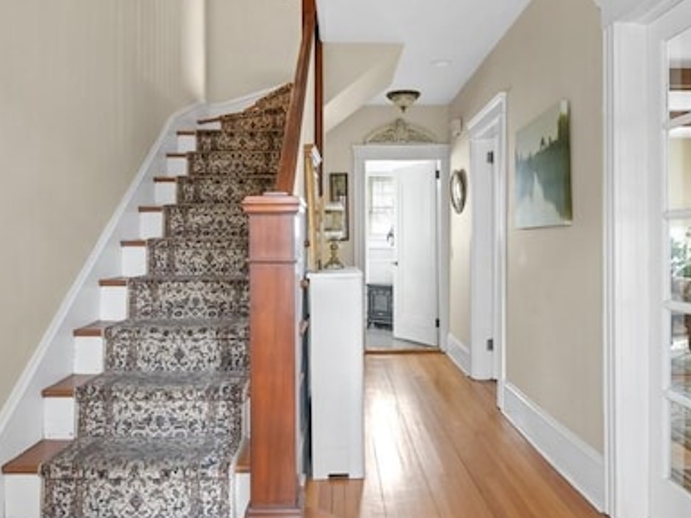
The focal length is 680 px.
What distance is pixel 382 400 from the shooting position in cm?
496

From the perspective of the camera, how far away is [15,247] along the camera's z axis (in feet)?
8.48

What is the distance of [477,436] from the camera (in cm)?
401

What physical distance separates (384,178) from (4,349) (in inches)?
287

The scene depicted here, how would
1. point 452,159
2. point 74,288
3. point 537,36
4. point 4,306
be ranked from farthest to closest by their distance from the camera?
point 452,159, point 537,36, point 74,288, point 4,306

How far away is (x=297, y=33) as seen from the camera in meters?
5.65

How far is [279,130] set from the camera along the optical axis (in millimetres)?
4592

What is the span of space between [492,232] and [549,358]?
2.21m

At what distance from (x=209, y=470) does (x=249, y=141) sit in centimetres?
265

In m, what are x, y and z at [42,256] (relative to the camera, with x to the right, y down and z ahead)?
(-1.18, -0.01, 2.81)

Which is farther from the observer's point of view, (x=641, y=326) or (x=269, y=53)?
(x=269, y=53)

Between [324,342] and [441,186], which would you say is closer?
[324,342]

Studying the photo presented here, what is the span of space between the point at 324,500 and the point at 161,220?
1.78m

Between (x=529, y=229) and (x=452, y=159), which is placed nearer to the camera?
(x=529, y=229)

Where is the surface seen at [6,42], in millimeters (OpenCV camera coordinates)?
(-1160, -749, 2467)

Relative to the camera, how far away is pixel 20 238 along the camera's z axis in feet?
8.61

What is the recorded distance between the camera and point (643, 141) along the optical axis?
2598mm

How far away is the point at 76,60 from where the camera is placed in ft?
10.1

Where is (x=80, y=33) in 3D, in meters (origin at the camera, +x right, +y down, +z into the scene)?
(-1.16, -1.00, 3.12)

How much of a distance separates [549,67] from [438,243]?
11.8 ft

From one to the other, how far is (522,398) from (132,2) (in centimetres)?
321

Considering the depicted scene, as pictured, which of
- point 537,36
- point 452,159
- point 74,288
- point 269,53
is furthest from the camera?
point 452,159

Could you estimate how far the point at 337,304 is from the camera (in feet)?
10.9
